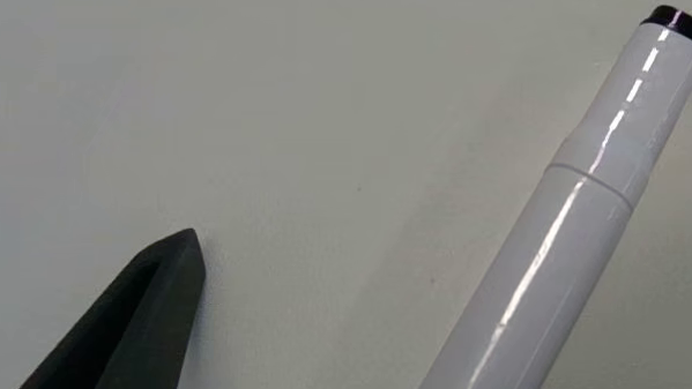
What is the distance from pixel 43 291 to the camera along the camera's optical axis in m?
0.142

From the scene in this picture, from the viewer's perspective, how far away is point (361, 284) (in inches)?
5.23

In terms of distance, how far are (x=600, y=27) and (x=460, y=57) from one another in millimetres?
28

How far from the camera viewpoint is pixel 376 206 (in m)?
0.138

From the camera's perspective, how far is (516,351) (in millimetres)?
121

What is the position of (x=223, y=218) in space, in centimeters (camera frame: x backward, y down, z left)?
(-14.1, 0.5, 2.2)

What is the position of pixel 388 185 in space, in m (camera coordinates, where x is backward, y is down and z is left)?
(-0.139, -0.001, -0.008)

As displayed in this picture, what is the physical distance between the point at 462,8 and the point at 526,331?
0.066m

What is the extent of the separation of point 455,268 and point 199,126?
0.056 metres

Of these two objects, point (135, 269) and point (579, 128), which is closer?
point (135, 269)

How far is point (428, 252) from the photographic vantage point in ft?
0.438

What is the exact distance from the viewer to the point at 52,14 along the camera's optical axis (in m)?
0.163

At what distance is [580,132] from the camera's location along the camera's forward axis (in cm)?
13.6

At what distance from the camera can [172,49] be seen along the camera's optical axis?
15.6 centimetres

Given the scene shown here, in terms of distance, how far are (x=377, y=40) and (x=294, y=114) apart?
22 millimetres

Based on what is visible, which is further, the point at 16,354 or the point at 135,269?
the point at 16,354

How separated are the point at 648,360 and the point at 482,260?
0.111ft

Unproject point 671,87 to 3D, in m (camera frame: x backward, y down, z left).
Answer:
(-0.138, -0.020, -0.062)

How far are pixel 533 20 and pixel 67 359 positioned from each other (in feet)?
0.343

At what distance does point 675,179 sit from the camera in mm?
132

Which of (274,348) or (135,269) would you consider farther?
(274,348)
